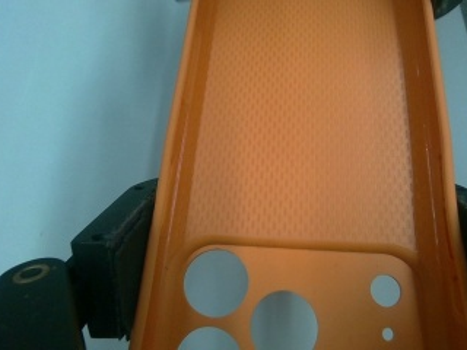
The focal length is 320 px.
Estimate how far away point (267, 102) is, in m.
0.09
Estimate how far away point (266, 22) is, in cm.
10.3
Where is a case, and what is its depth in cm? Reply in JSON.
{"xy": [299, 131], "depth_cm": 8.9}
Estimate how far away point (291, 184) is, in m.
0.08
